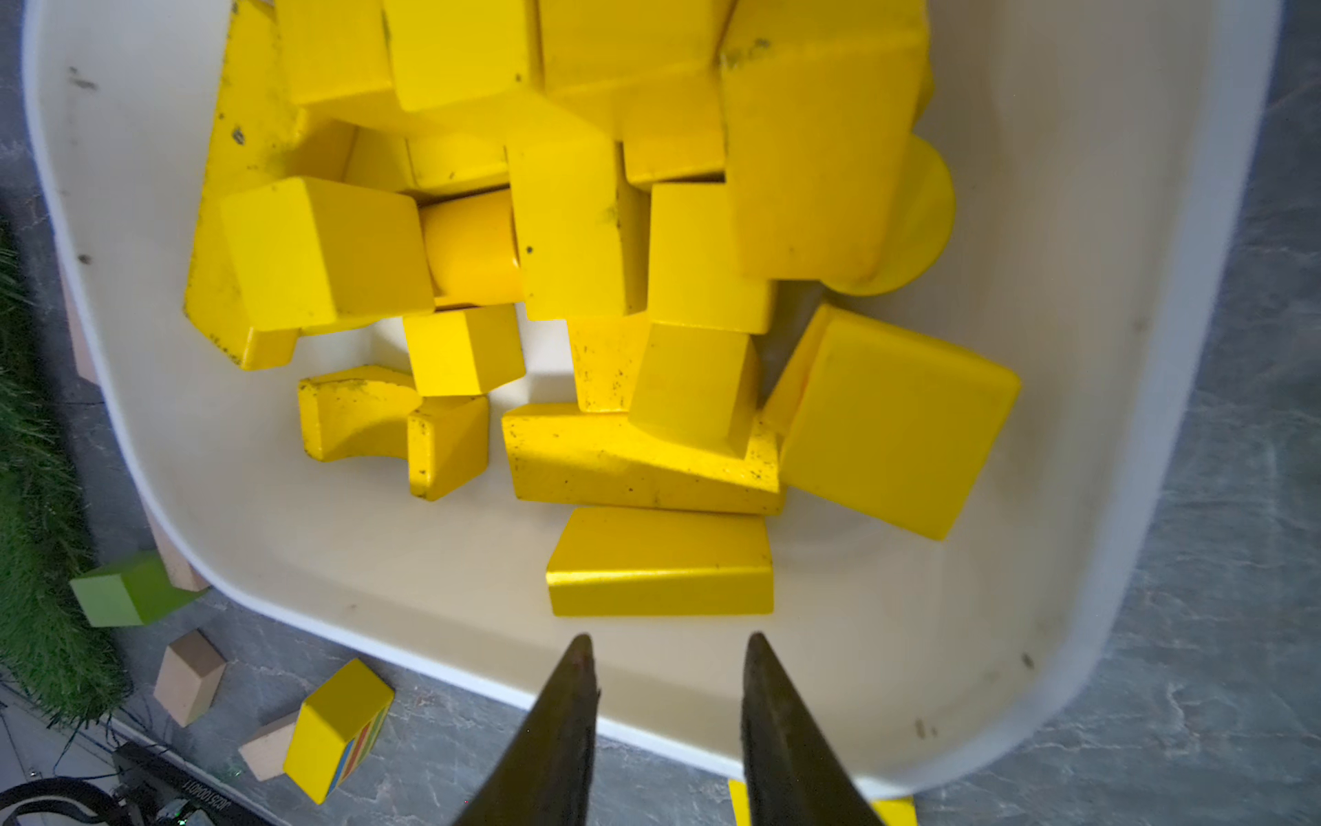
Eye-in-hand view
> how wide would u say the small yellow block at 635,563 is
1.1 inches
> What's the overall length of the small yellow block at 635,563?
2.4 inches
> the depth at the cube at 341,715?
8.7 inches
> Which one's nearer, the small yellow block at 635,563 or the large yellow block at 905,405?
The large yellow block
